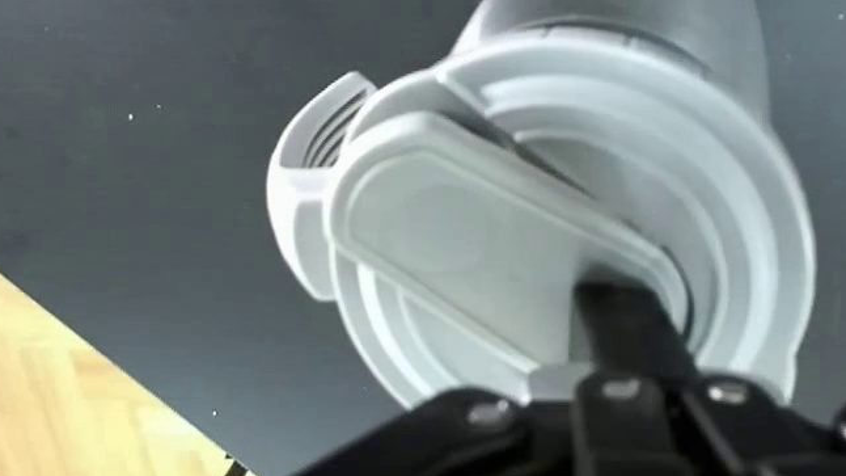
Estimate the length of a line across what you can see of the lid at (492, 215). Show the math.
Real size: about 10.9 cm
Edges: (273, 221), (806, 208)
Apparent size = sqrt((806 - 273)^2 + (221 - 208)^2) = 533 px
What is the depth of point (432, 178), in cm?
17.4
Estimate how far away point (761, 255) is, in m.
0.172
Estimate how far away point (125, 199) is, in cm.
47.4
